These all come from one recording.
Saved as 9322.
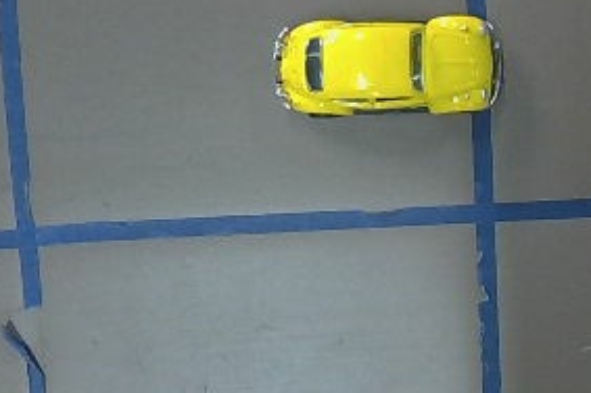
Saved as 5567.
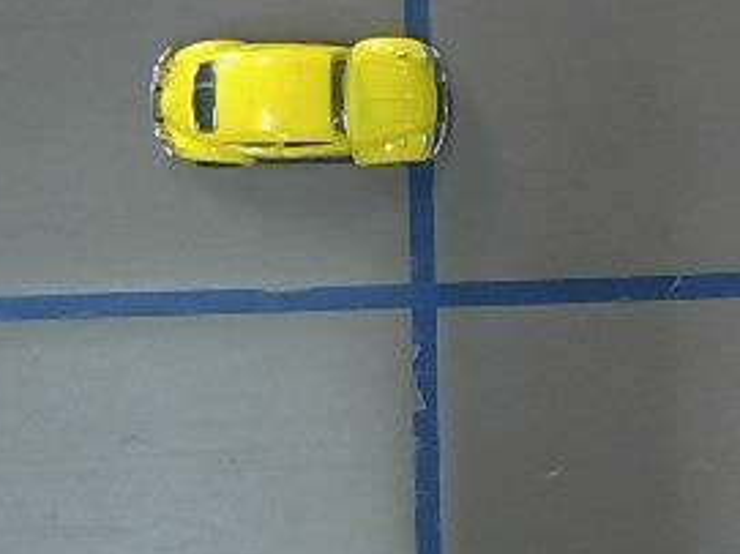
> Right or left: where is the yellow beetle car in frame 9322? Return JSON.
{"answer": "right"}
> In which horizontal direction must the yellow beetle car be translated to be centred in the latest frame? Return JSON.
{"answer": "right"}
